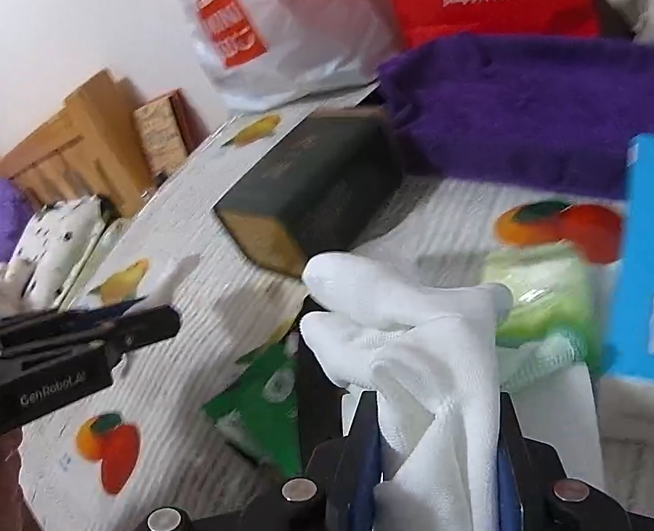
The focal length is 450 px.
distance camera the purple towel at (572, 118)
A rough figure will do.
Answer:
309mm.
Relative to pixel (586, 425), how far back does pixel (532, 250) sit? A rough figure will do.
Answer:
95mm.
At what distance from the camera does pixel (405, 97) appear? A rough figure will do.
Answer:
403mm.
Checking: how far is pixel (632, 407) from my camera right now? A rough figure will do.
Answer:
128mm.
